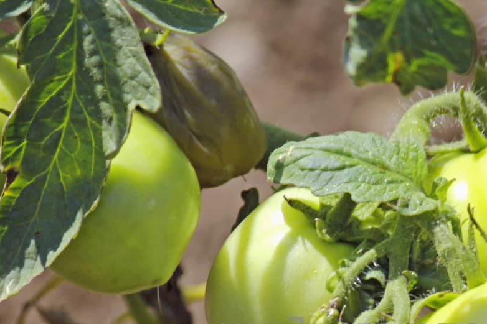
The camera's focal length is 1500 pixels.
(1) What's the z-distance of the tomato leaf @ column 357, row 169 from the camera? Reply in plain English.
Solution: The tomato leaf @ column 357, row 169 sits 39.4 centimetres from the camera.
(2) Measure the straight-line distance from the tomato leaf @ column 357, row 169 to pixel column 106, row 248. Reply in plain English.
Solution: The actual distance between the tomato leaf @ column 357, row 169 and pixel column 106, row 248 is close to 6.9 centimetres.
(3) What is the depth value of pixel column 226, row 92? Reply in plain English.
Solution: From the lens, pixel column 226, row 92 is about 44.5 centimetres away.
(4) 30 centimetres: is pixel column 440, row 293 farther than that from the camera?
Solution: yes
